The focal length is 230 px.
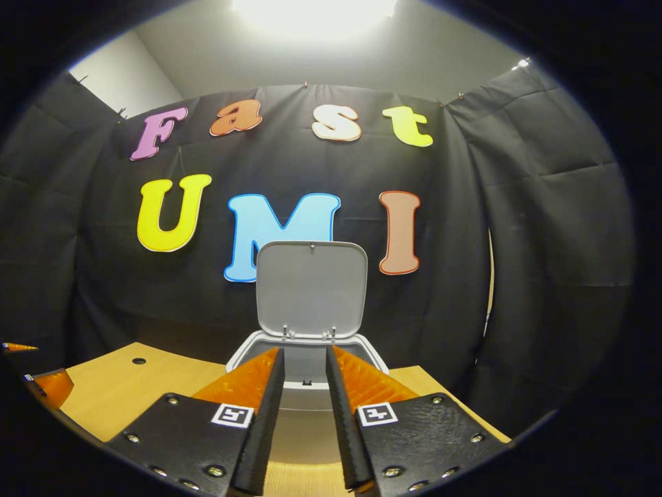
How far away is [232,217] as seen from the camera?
24.43 inches

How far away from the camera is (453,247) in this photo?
27.87 inches

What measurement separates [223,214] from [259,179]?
0.563 ft

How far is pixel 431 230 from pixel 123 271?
116.2 centimetres

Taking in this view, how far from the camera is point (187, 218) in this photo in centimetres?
59.0

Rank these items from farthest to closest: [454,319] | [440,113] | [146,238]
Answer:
[440,113], [454,319], [146,238]

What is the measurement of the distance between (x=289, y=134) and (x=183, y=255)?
0.60m

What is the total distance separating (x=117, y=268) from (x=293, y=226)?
0.73m

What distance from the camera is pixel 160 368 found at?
1.487ft

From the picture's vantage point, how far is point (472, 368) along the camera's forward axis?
62.5 cm

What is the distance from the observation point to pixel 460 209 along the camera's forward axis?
27.69 inches

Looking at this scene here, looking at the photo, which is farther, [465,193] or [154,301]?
[465,193]

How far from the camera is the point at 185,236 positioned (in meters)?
0.58

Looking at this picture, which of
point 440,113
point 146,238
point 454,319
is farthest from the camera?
point 440,113

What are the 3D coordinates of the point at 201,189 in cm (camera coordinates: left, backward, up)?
(42.4, -61.1, 22.9)

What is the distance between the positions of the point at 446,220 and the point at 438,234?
6.9 centimetres

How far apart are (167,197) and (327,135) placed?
62.5 centimetres

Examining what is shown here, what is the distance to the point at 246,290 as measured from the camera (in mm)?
612

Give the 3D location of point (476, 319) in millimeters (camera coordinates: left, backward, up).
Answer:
(-565, -662, -293)

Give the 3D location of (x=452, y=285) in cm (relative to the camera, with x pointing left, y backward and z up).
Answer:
(-44.3, -70.0, -14.5)

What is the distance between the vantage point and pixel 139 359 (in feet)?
1.48

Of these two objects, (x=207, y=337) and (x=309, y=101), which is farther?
(x=309, y=101)

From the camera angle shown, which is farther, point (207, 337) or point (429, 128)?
point (429, 128)
